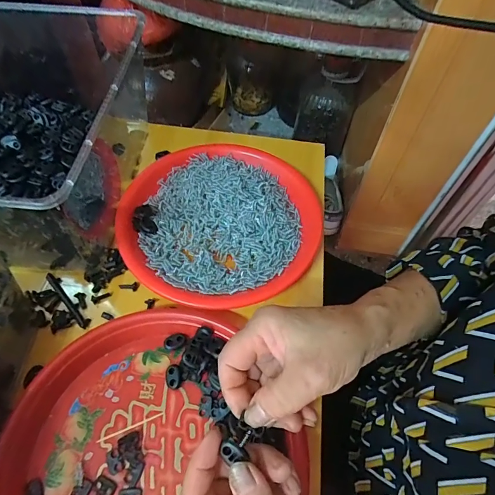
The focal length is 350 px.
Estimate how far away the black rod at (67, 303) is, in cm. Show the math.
Edge pixels: (46, 274), (87, 326)
Actual span ≈ 6.8 cm
Span in the image = sqrt((87 - 46)^2 + (326 - 274)^2) = 66 px
Distance = focal length * actual span / span in the image = 350 * 6.8 / 66 = 36.1 cm
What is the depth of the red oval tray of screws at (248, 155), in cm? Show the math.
Edge pixels: (114, 226), (323, 226)
Actual span ≈ 24.2 cm
Span in the image = 323 - 114 = 209 px
Distance = focal length * actual span / span in the image = 350 * 24.2 / 209 = 40.5 cm
